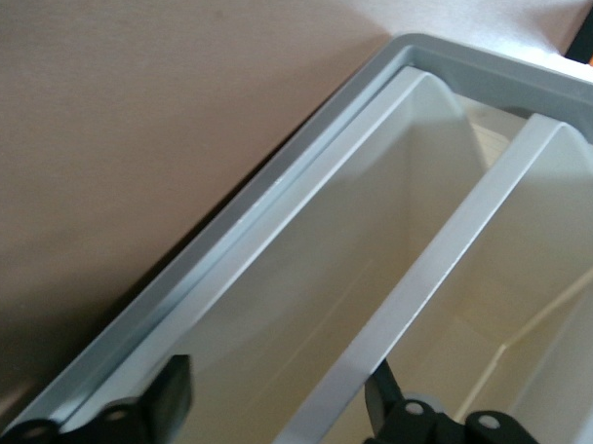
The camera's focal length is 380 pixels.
**Using depth, how far is pixel (x=321, y=436) from pixel (x=45, y=383)?
[a] 0.06 m
[b] 0.11 m**
b

**Could you work out the distance between pixel (x=224, y=118) and pixel (x=273, y=315)?
[a] 0.06 m
[b] 0.12 m**
b

**i need the depth for pixel (x=224, y=118)
[a] 0.03 m
[b] 0.14 m
[c] 0.02 m
[d] 0.07 m**
b

**Depth estimate for pixel (x=260, y=316), please.
[a] 0.20 m
[b] 0.39 m
[c] 0.74 m**
a

**What's the 3D distance pixel (x=260, y=316) to pixel (x=583, y=20)?
[a] 0.15 m
[b] 0.30 m
[c] 1.15 m
[d] 0.59 m**
d

